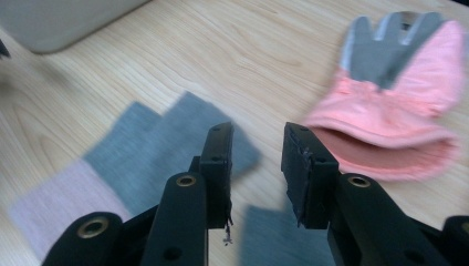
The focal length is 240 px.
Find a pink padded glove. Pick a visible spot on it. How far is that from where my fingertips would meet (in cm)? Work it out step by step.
Where the fingertips would meet: pixel (253, 146), depth ~ 11.2 cm
Pink padded glove: pixel (397, 85), depth ~ 19.3 cm
Ahead = object depth - fingertip depth = 19.3 - 11.2 = 8.1 cm
Right of the fingertips ~ 12.4 cm
Down from the fingertips ~ -4.4 cm
Distance = sqrt(ahead**2 + right**2 + down**2) = sqrt(8.1**2 + 12.4**2 + (-4.4)**2) = 15.5 cm
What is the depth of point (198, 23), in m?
0.289
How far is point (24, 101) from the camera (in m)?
0.222
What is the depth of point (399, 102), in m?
0.181
